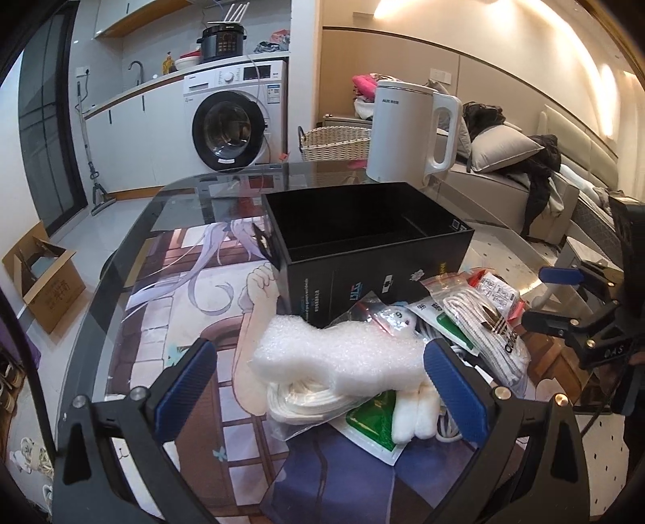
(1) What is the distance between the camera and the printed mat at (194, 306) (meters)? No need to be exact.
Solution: Maybe 0.21 meters.
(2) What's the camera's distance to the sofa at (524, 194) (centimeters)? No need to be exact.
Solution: Roughly 104 centimeters.
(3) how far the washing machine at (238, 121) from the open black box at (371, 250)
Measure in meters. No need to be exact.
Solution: Close to 1.43 meters.
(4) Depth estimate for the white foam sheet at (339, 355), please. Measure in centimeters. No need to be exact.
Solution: Estimated at 12 centimeters.
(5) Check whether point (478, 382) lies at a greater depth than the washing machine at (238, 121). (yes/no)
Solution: No.
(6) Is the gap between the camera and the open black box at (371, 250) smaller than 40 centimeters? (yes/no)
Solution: Yes.
